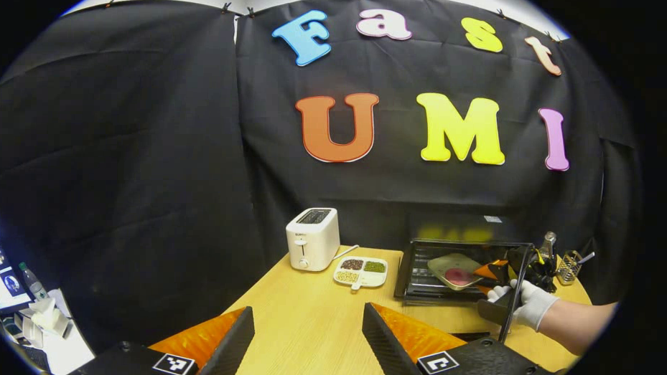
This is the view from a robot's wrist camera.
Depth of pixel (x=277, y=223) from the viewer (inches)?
37 inches
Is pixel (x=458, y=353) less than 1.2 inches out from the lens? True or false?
false
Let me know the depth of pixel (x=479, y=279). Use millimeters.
425 millimeters
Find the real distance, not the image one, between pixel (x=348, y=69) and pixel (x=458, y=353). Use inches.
36 inches
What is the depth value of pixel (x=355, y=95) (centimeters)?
78 centimeters
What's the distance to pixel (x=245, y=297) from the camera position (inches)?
19 inches
